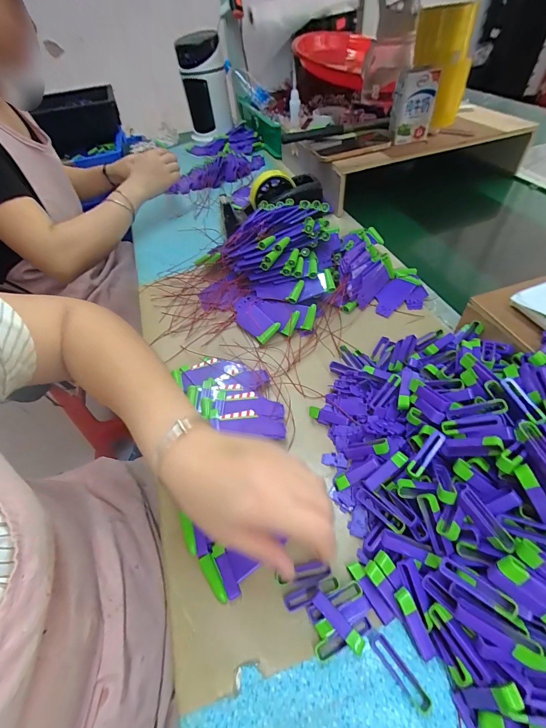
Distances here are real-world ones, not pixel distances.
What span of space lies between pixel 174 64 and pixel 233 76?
766 mm

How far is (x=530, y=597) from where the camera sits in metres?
0.208

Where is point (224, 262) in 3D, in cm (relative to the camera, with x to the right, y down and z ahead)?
(-7.7, -16.3, 50.2)

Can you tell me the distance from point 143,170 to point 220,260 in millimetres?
312

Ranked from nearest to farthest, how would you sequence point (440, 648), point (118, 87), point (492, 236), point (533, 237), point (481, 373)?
point (440, 648)
point (481, 373)
point (533, 237)
point (492, 236)
point (118, 87)

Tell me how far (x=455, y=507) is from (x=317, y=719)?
17.8 centimetres

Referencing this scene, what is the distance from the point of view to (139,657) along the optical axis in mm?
311

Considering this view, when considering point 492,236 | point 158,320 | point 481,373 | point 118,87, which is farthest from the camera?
point 118,87

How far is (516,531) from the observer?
0.230 m

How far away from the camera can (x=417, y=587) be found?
0.789 ft

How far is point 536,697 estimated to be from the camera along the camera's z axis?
7.76 inches

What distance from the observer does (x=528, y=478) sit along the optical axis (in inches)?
8.93

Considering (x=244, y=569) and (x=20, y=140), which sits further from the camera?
(x=20, y=140)

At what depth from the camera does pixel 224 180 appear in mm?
788

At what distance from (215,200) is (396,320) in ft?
1.665

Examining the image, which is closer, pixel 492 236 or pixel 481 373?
pixel 481 373

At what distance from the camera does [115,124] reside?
40.99 inches

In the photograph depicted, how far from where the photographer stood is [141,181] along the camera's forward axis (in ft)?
2.100

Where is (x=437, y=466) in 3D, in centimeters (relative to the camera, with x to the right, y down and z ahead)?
(14.8, 9.3, 28.4)

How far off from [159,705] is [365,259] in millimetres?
594

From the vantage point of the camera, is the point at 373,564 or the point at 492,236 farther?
the point at 492,236

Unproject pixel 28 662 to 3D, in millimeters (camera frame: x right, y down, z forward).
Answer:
(-158, 192, 203)

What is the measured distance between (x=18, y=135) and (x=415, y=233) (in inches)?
32.27
